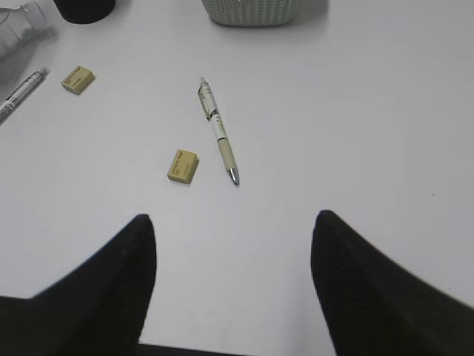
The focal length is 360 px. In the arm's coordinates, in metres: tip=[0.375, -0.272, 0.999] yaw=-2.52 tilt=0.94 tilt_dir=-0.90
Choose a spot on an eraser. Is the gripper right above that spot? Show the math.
Eraser: pixel (183, 165)
Going straight down, the gripper lands at: (248, 320)
Error right in the picture: about -0.063 m
Error up in the picture: about 0.144 m
Picture right, in the arm's axes = (cos(yaw), sin(yaw)) = (cos(-2.52), sin(-2.52)) = (-0.813, -0.582)
Picture up, in the arm's axes = (-sin(yaw), cos(yaw)) = (0.582, -0.813)
Move = error right * picture right + error up * picture up = -0.063 * (-0.813, -0.582) + 0.144 * (0.582, -0.813) = (0.135, -0.080) m
Target = tip + move = (0.375, -0.272) + (0.135, -0.080) = (0.510, -0.352) m
Length of the move = sqrt(0.135^2 + (-0.080)^2) = 0.157 m
Lined up (within 0.02 m)? 0.157 >= 0.02, so no
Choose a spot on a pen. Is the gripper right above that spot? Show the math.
Pen: pixel (218, 133)
Going straight down, the gripper lands at: (248, 320)
Error right in the picture: about -0.027 m
Error up in the picture: about 0.185 m
Picture right, in the arm's axes = (cos(yaw), sin(yaw)) = (cos(-2.52), sin(-2.52)) = (-0.813, -0.582)
Picture up, in the arm's axes = (-sin(yaw), cos(yaw)) = (0.582, -0.813)
Move = error right * picture right + error up * picture up = -0.027 * (-0.813, -0.582) + 0.185 * (0.582, -0.813) = (0.130, -0.135) m
Target = tip + move = (0.375, -0.272) + (0.130, -0.135) = (0.505, -0.407) m
Length of the move = sqrt(0.130^2 + (-0.135)^2) = 0.187 m
Lined up (within 0.02 m)? 0.187 >= 0.02, so no
